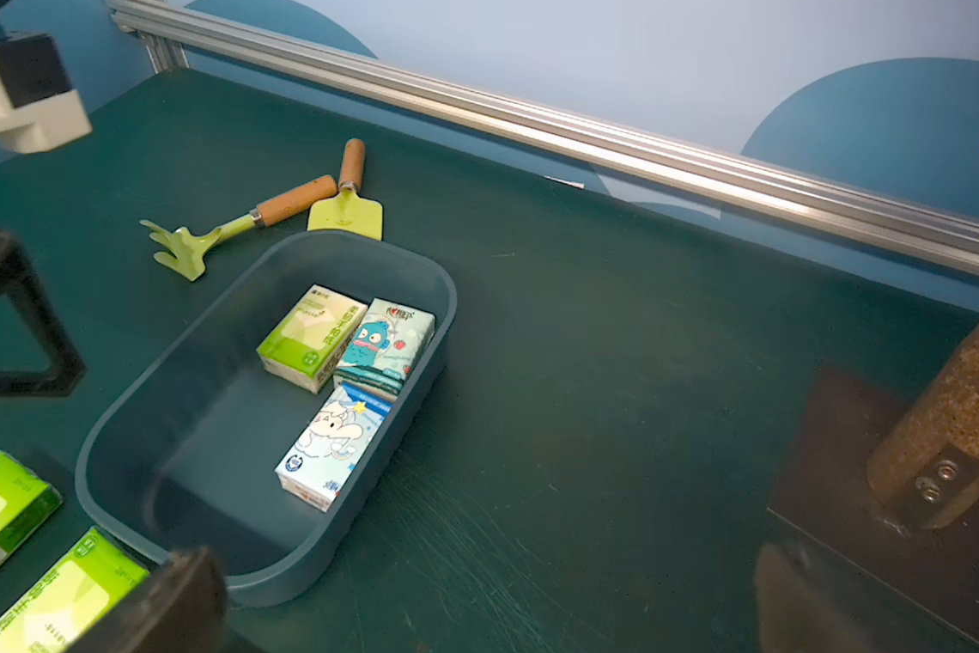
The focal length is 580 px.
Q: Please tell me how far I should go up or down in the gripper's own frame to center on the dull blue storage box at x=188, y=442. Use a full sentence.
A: The gripper's vertical error to the dull blue storage box at x=188, y=442, expressed in its own frame, is 20.7 centimetres down.
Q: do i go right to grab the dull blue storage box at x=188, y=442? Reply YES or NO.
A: NO.
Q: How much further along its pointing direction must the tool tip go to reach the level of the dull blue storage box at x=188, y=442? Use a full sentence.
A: Along where the gripper points, the separation between its tips and the dull blue storage box at x=188, y=442 is 25.4 centimetres.
